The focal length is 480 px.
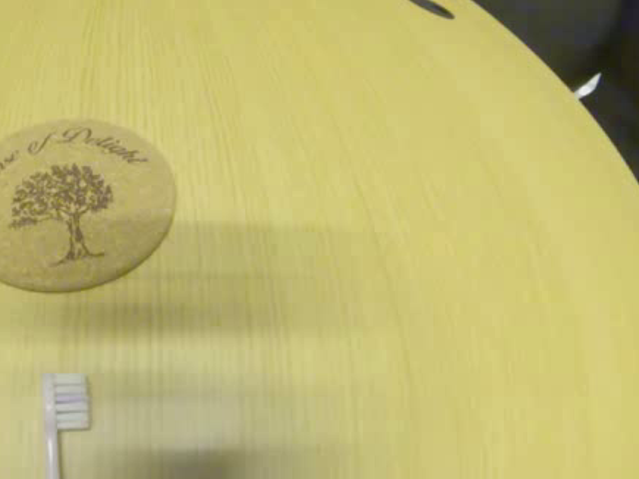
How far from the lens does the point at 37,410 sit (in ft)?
0.455

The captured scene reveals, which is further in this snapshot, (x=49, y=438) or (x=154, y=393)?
(x=154, y=393)

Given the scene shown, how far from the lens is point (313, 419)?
173mm

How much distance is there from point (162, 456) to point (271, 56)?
27.7cm

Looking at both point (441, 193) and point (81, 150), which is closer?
point (81, 150)

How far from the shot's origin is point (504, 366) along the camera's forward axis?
218 mm

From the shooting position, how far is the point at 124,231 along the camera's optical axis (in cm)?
19.4

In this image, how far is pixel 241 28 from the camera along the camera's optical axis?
0.325 meters

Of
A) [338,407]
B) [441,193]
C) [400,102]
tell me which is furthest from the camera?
[400,102]

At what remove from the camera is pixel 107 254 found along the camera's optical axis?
18.5cm

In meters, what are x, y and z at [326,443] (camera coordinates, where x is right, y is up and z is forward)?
(0.007, -0.084, 0.170)

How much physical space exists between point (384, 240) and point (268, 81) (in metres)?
0.130

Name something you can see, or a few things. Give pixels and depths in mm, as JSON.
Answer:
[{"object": "round cork coaster", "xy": [65, 206], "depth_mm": 193}]

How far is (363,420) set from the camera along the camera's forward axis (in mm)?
180

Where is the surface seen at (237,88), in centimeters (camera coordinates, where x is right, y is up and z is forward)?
(-3.8, 10.0, 27.4)

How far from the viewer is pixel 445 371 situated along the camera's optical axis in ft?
0.673

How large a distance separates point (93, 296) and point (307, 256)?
93mm

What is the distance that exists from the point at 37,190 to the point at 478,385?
222mm
